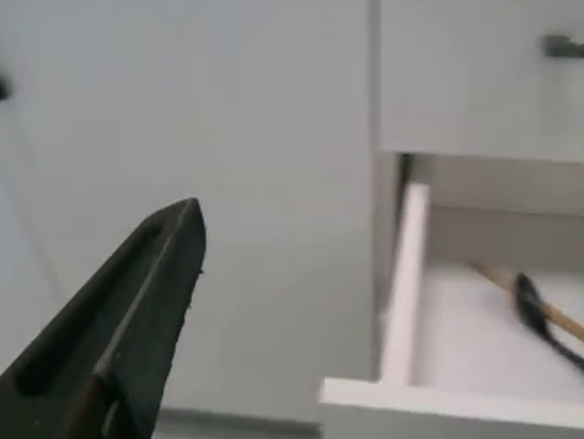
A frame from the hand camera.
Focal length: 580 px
<question>Which is nearer to us in this shot, the open drawer seen at (526, 416) or the point at (302, 327)?</question>
<answer>The open drawer seen at (526, 416).</answer>
<question>Who's closer to the camera, the point at (213, 327) or the point at (68, 105)?</question>
<answer>The point at (68, 105).</answer>
<question>what's the real distance the point at (68, 105) to the open drawer seen at (526, 416)</question>
<answer>0.500 meters.</answer>
<question>Measure how much further back the point at (309, 311) is relative to the point at (409, 347).</question>
<answer>0.297 meters.</answer>
<question>Give the depth of the point at (31, 63) relative to the camera.</question>
<answer>0.577 meters.</answer>
<question>I'd like to know the distance between the point at (213, 327) and the point at (409, 347).</question>
<answer>0.392 meters.</answer>
